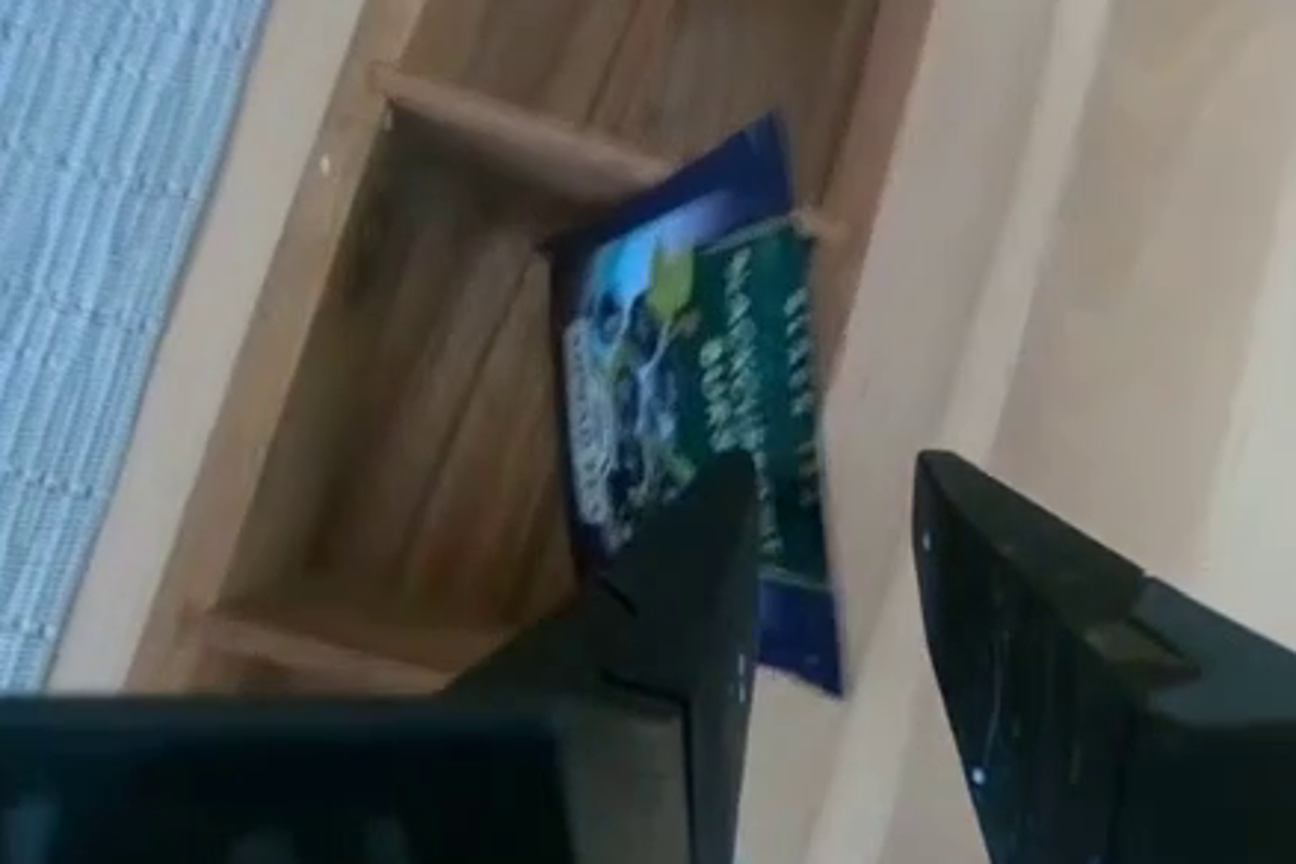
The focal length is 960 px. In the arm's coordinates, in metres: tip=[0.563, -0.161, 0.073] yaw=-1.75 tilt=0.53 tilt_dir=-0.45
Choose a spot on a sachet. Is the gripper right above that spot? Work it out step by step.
Sachet: at (702, 418)
Where the gripper would land: (818, 507)
Error right in the image ~ -0.012 m
Error up in the image ~ 0.011 m
Image right, in the arm's axes = (cos(yaw), sin(yaw)) = (cos(-1.75), sin(-1.75)) = (-0.178, -0.984)
Image up, in the arm's axes = (-sin(yaw), cos(yaw)) = (0.984, -0.178)
Move = error right * image right + error up * image up = -0.012 * (-0.178, -0.984) + 0.011 * (0.984, -0.178) = (0.013, 0.010) m
Target = tip + move = (0.563, -0.161) + (0.013, 0.010) = (0.576, -0.151) m
Distance to move = sqrt(0.013**2 + 0.010**2) = 0.016 m
Lined up (within 0.02 m)? 0.016 < 0.02, so yes
